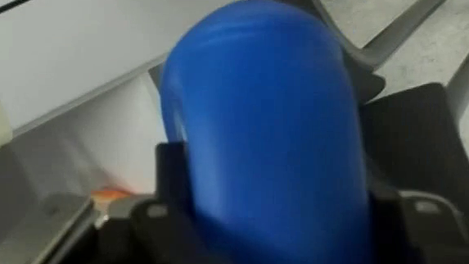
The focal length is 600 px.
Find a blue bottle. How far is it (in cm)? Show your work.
Position in the image: (274, 147)
Opposite edges: (187, 170), (361, 146)
Span in the image = sqrt((361 - 187)^2 + (170 - 146)^2) = 176 px
True span ≈ 4.1 cm
Distance = focal length * true span / span in the image = 600 * 4.1 / 176 = 14.0 cm
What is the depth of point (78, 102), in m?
0.273
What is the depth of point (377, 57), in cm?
46.2
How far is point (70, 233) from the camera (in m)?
0.121
